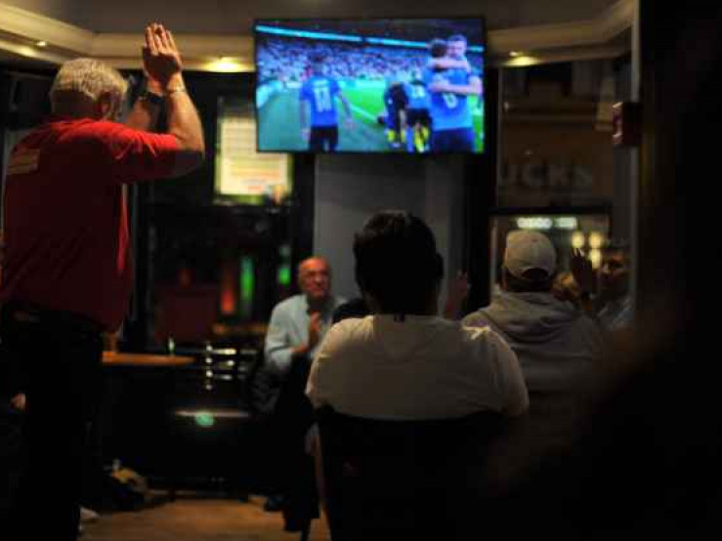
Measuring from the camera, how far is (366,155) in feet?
25.8

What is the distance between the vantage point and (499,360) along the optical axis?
2448 millimetres

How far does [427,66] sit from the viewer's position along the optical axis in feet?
23.6

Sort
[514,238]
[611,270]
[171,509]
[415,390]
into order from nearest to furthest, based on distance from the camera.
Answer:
[415,390] → [514,238] → [611,270] → [171,509]

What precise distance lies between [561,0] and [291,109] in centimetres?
163

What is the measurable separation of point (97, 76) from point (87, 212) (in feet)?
1.42

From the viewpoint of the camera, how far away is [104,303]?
3279mm

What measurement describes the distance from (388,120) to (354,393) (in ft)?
16.4

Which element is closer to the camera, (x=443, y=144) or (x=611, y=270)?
(x=611, y=270)

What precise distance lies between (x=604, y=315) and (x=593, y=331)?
1.07 m

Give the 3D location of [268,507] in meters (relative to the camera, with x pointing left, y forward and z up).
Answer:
(0.50, 6.97, -1.28)

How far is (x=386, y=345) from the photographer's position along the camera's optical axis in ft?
8.06

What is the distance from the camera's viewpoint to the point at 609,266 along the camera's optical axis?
536 centimetres

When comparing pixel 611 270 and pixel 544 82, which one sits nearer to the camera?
pixel 611 270

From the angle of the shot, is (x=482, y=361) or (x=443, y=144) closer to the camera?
(x=482, y=361)

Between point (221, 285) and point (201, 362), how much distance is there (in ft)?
1.81

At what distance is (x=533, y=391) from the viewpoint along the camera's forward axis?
12.0ft

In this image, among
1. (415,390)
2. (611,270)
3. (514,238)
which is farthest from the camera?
(611,270)

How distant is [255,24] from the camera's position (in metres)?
7.37

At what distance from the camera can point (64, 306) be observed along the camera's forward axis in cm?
323

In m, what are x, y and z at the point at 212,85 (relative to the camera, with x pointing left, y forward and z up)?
(0.92, 7.98, 1.15)

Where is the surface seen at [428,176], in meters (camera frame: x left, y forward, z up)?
(-0.41, 7.86, 0.57)

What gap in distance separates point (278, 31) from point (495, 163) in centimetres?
149
